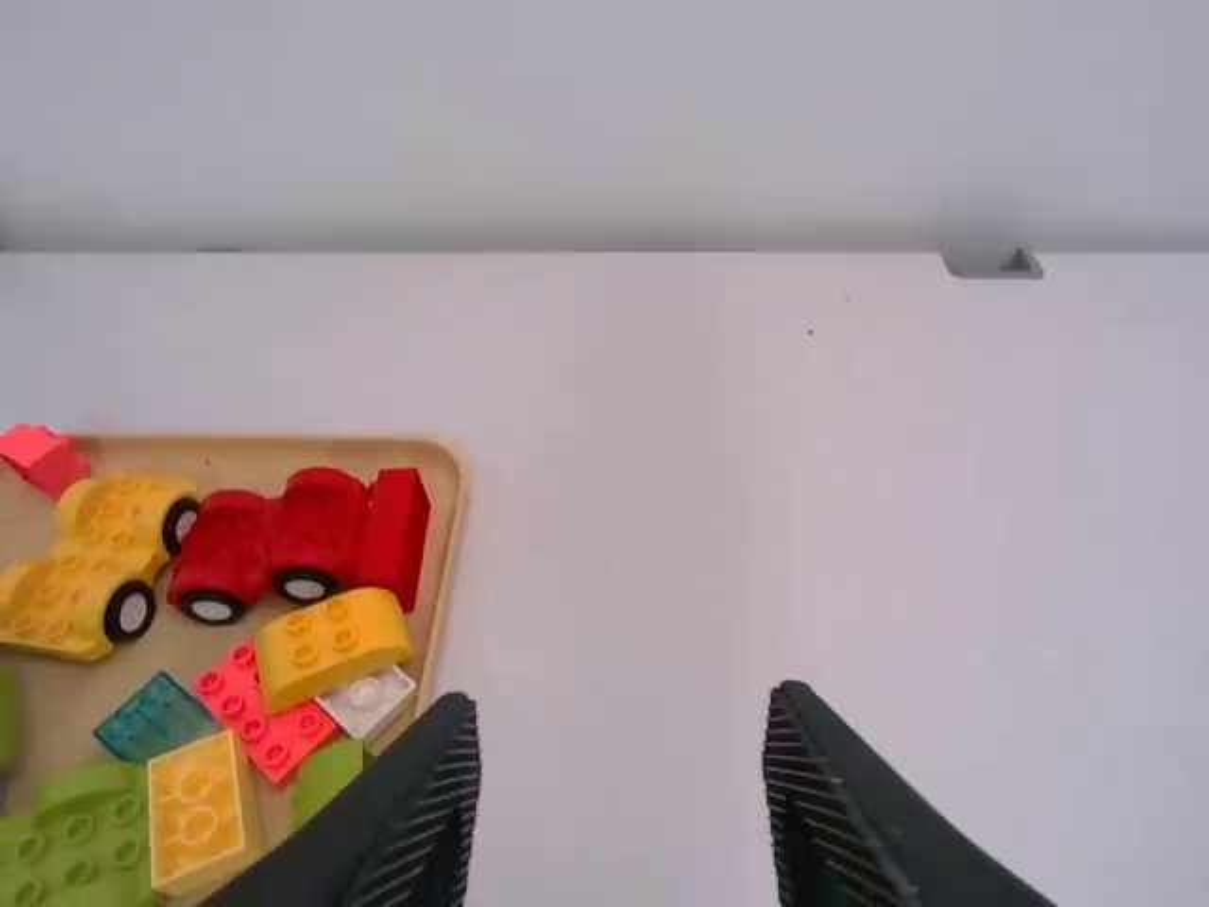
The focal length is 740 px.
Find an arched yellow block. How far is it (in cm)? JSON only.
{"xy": [335, 649], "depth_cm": 30.1}
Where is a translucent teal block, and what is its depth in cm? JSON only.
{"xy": [157, 718], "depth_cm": 29.1}
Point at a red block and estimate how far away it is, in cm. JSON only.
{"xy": [393, 535], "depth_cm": 34.3}
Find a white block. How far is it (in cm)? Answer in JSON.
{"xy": [369, 701], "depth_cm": 30.9}
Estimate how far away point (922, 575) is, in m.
0.363
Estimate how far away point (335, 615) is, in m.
0.308
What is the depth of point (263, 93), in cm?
47.5
